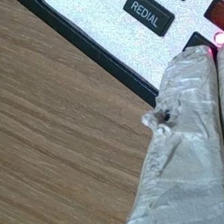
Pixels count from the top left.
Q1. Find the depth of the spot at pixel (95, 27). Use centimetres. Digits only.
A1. 12.8

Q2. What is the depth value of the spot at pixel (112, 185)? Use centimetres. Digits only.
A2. 16.6

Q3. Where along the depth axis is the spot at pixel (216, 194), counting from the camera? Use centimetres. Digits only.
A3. 7.8

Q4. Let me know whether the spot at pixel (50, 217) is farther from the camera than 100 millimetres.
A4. Yep

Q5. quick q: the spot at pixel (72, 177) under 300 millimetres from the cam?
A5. Yep

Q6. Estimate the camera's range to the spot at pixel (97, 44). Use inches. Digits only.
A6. 5.1

